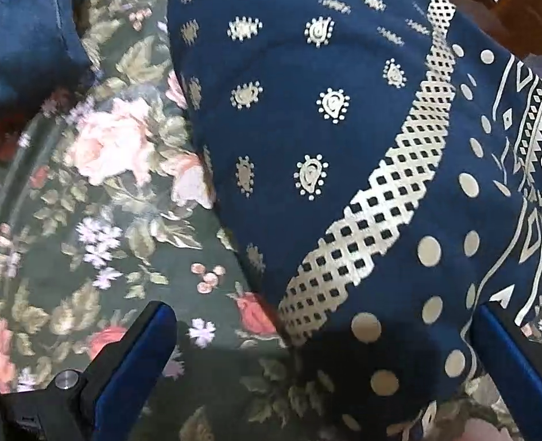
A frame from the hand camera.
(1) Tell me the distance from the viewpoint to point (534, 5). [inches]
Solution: Approx. 49.5 in
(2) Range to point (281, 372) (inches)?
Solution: Approx. 5.0 in
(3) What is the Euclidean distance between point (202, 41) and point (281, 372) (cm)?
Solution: Approx. 13.5 cm
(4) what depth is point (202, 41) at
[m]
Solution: Approx. 0.131 m
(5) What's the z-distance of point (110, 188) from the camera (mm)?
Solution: Approx. 170 mm
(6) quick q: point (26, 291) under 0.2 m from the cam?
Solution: Yes
